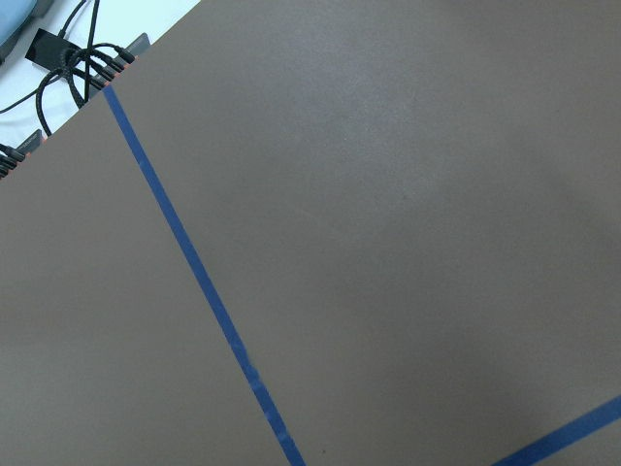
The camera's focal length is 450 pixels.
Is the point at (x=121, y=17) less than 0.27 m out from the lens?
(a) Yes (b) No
(b) No

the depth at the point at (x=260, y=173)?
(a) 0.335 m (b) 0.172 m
(a) 0.335 m

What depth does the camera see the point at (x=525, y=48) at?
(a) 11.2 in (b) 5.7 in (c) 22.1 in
(a) 11.2 in

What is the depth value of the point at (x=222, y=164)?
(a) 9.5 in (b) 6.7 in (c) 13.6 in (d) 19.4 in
(c) 13.6 in

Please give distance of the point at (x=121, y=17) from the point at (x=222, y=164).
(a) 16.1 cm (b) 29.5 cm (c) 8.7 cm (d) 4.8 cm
(b) 29.5 cm

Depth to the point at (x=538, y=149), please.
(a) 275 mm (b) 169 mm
(a) 275 mm

